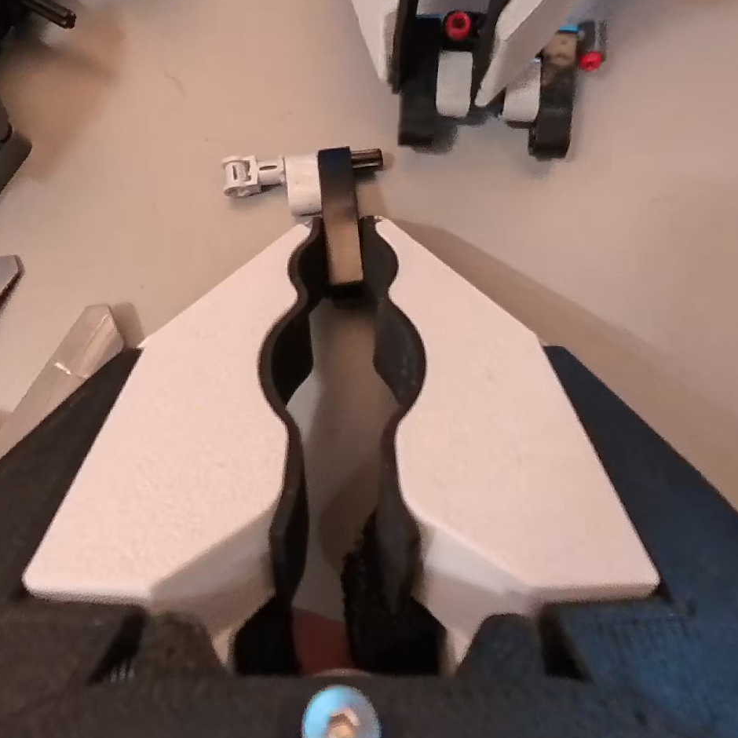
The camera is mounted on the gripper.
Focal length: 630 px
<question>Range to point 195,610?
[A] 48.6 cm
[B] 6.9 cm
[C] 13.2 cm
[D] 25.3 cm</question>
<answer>[B] 6.9 cm</answer>
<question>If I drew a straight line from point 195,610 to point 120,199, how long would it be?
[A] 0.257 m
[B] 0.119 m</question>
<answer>[B] 0.119 m</answer>
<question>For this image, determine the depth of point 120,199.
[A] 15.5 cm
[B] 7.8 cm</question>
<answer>[A] 15.5 cm</answer>
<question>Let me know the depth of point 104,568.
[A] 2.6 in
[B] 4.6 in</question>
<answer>[A] 2.6 in</answer>
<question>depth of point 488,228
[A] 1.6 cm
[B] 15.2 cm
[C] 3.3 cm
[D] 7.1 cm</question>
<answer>[B] 15.2 cm</answer>
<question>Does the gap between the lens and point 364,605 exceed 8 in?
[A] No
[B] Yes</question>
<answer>[A] No</answer>
